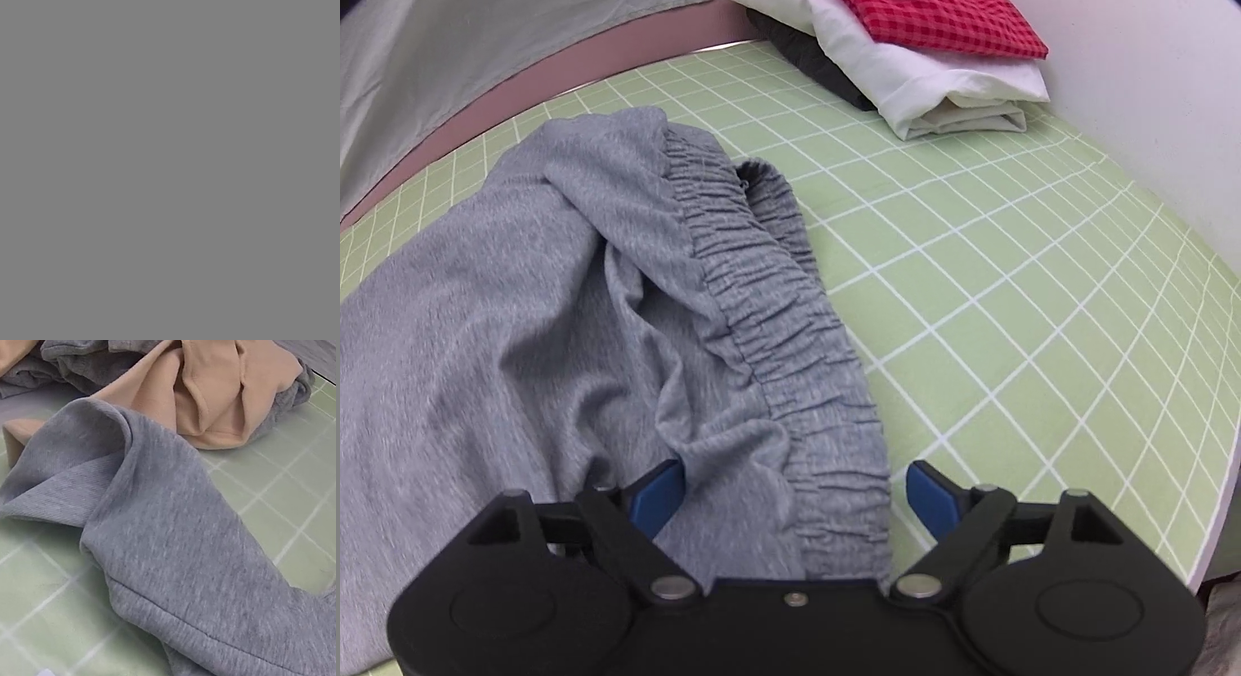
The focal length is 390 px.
what's the real distance the spot at <219, 392> to the spot at <124, 533>
(A) 208 millimetres
(B) 148 millimetres
(C) 105 millimetres
-> B
What is the Euclidean distance between the spot at <15, 496> and the spot at <112, 618>?
(A) 91 millimetres
(B) 26 millimetres
(C) 49 millimetres
-> A
Compared to the spot at <112, 618>, how much farther from the lens is the spot at <36, 411>?
(A) 75 millimetres
(B) 105 millimetres
-> B
Based on this photo, what's the distance between the spot at <259, 598> and the spot at <219, 520>?
(A) 74 millimetres
(B) 25 millimetres
(C) 43 millimetres
(D) 14 millimetres
-> C
What's the distance from my viewpoint to the spot at <219, 392>?
(A) 609 millimetres
(B) 278 millimetres
(C) 58 millimetres
(D) 127 millimetres
-> B
Which one's nearer, the spot at <259, 598> or the spot at <15, 496>?
(A) the spot at <259, 598>
(B) the spot at <15, 496>
-> A
What's the depth to the spot at <219, 520>?
(A) 192 millimetres
(B) 134 millimetres
(C) 274 millimetres
-> A
Tell me how far into the scene the spot at <124, 533> sits, measured from the camera.
(A) 184 millimetres
(B) 102 millimetres
(C) 56 millimetres
-> A
